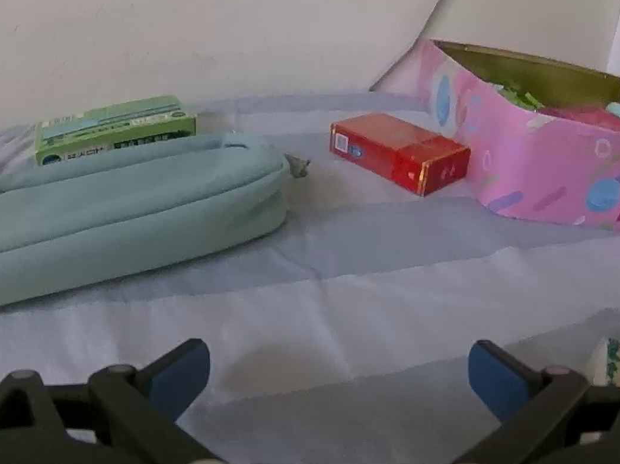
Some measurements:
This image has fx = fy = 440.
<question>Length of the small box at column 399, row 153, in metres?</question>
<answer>0.100 metres.</answer>
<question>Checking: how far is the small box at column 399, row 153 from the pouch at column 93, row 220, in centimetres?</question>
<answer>18.5 centimetres.</answer>
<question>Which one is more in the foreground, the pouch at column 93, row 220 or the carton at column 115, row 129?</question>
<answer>The pouch.</answer>
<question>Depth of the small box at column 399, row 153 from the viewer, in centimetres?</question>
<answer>27.6 centimetres.</answer>
